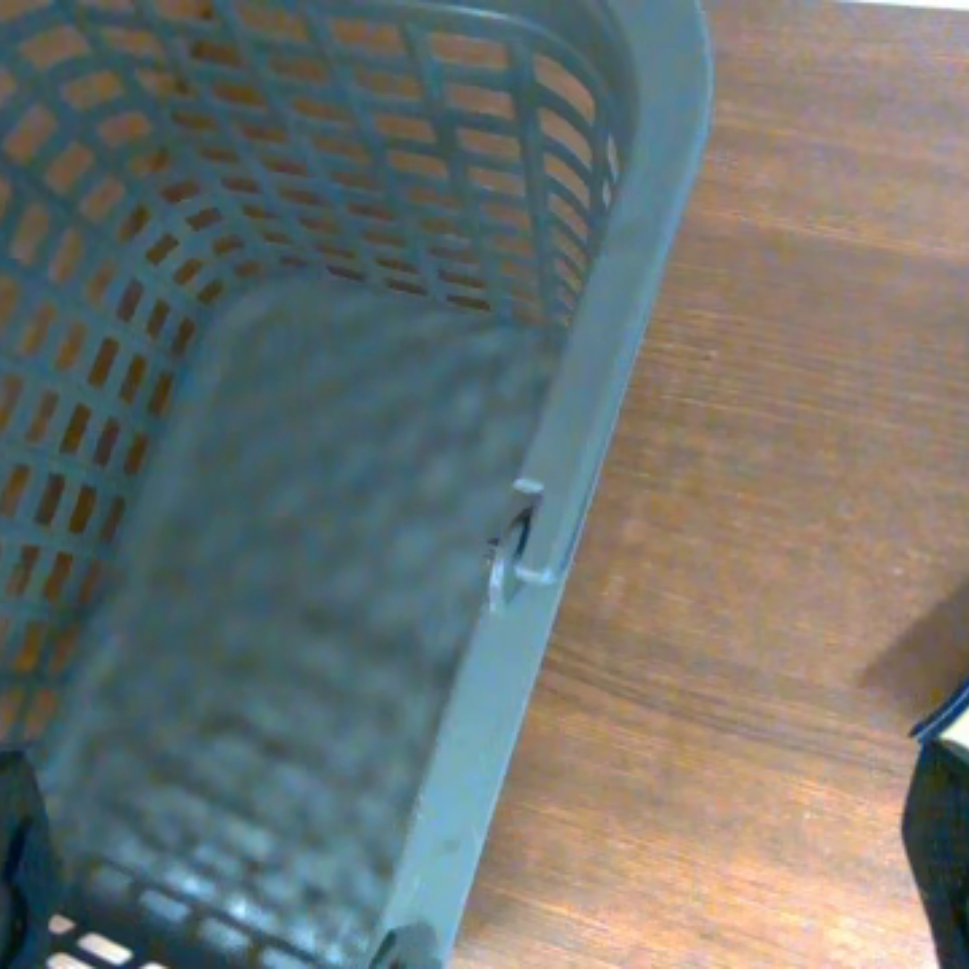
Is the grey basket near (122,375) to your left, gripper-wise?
Yes
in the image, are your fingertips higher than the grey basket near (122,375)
No
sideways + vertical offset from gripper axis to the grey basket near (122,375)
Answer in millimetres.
left 189, then down 77
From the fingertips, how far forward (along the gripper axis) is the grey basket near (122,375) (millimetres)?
367
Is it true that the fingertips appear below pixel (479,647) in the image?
Yes
